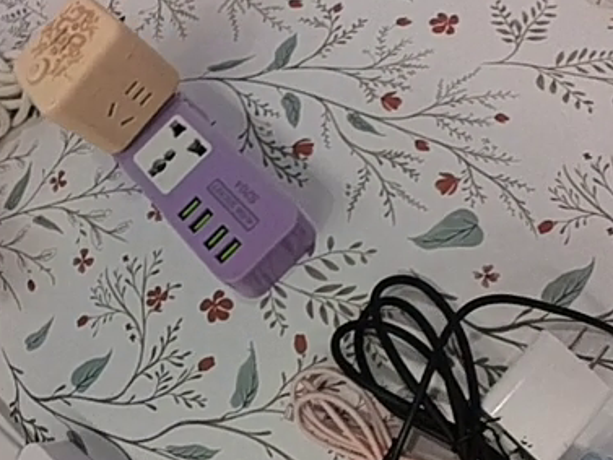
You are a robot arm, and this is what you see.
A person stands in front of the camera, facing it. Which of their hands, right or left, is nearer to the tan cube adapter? right
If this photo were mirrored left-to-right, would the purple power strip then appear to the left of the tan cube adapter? yes
